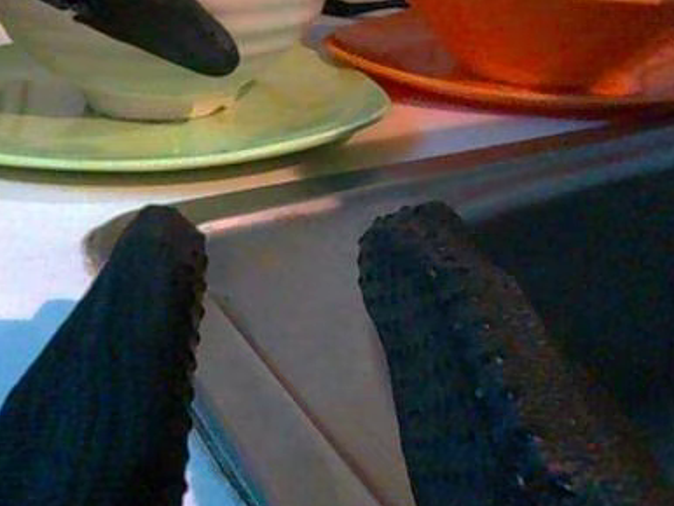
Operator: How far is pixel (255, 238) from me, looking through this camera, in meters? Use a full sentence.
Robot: Measured from the camera, pixel (255, 238) is 0.209m away.
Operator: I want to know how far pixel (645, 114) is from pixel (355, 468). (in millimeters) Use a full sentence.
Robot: Between pixel (645, 114) and pixel (355, 468), the distance is 273mm.
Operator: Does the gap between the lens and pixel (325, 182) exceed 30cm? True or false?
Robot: false
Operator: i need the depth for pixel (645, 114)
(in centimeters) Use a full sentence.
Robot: Measured from the camera, pixel (645, 114) is 34.5cm away.
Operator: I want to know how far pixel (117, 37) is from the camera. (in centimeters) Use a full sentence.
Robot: Pixel (117, 37) sits 21.7cm from the camera.
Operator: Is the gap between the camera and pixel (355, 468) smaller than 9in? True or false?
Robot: true
